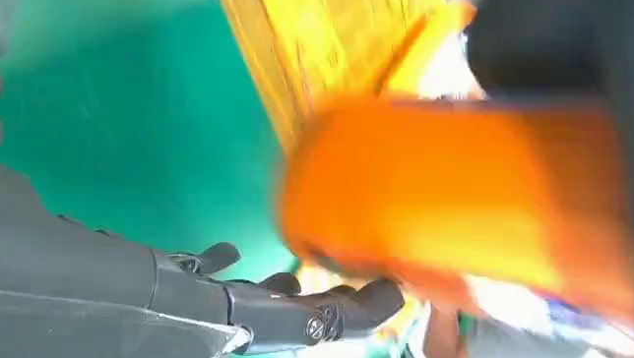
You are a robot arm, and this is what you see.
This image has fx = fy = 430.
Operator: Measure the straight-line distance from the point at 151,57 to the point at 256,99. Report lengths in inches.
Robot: distance from the point at 151,57 to the point at 256,99 is roughly 3.9 inches
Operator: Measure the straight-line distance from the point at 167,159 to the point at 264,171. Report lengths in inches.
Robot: distance from the point at 167,159 to the point at 264,171 is roughly 4.0 inches
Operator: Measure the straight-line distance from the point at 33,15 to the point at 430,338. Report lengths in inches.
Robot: distance from the point at 33,15 to the point at 430,338 is roughly 36.4 inches
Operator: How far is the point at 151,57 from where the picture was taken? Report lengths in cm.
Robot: The point at 151,57 lies at roughly 24.3 centimetres from the camera.
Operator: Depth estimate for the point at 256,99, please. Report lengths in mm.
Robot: The range from the camera to the point at 256,99 is 329 millimetres.
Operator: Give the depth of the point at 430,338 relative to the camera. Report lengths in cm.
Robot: Relative to the camera, the point at 430,338 sits at a depth of 92.7 centimetres.
